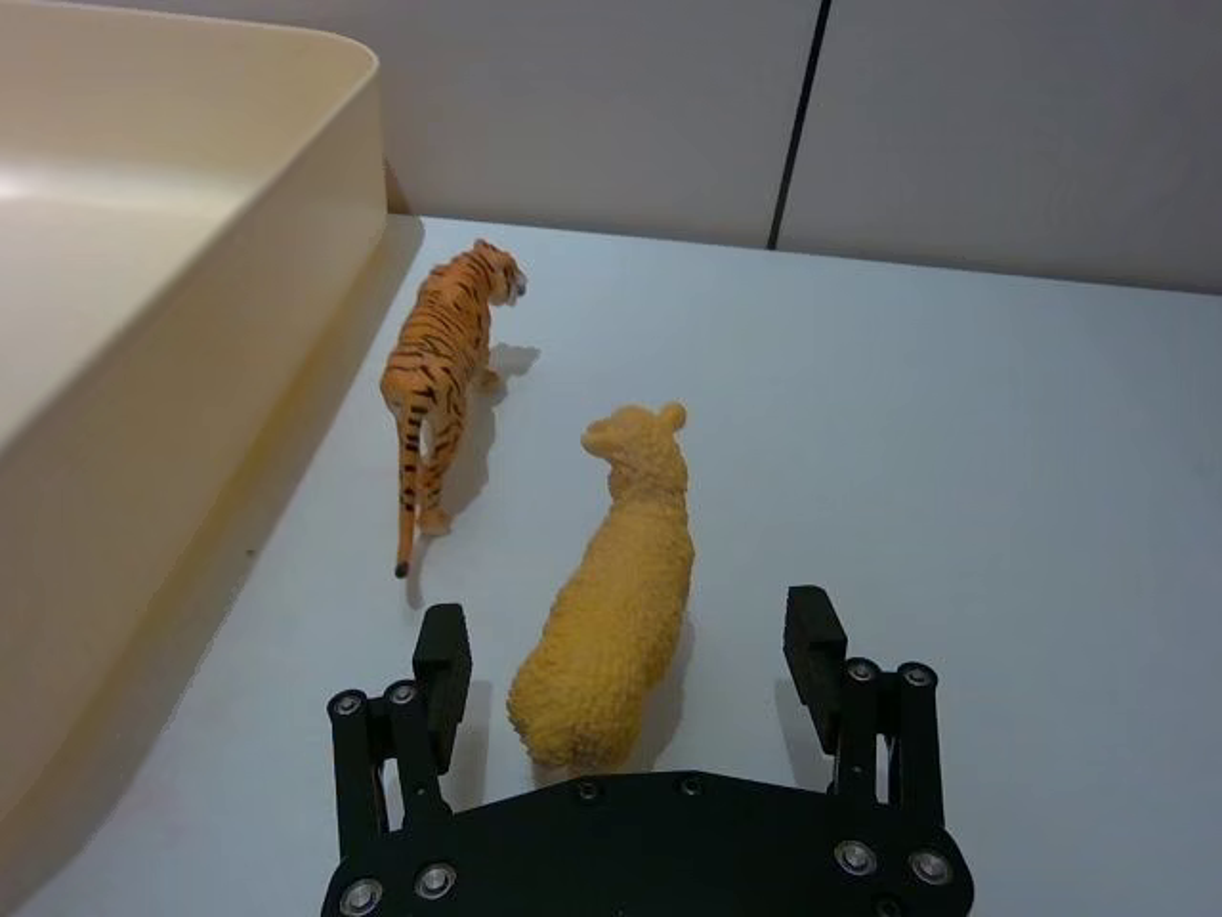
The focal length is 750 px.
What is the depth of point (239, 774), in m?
0.18
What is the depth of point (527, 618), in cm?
21.7
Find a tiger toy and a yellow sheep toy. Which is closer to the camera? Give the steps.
Tiger toy: at (443, 375), depth ≈ 21.3 cm
Yellow sheep toy: at (611, 593), depth ≈ 17.2 cm
Compare the depths: 17.2 < 21.3
Answer: yellow sheep toy
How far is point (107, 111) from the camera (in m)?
0.35
